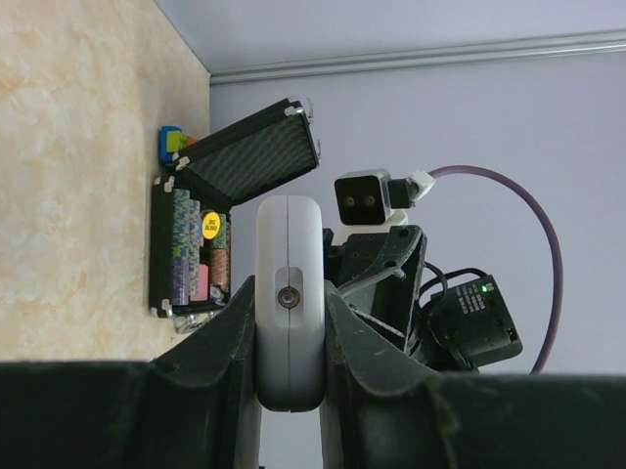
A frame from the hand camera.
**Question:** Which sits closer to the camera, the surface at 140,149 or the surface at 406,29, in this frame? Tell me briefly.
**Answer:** Closer: the surface at 140,149

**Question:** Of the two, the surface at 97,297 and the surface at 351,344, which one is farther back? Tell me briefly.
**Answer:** The surface at 97,297, I'd say.

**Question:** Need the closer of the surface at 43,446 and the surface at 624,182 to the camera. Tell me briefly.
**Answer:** The surface at 43,446.

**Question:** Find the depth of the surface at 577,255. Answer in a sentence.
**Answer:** The camera is 862 mm from the surface at 577,255.

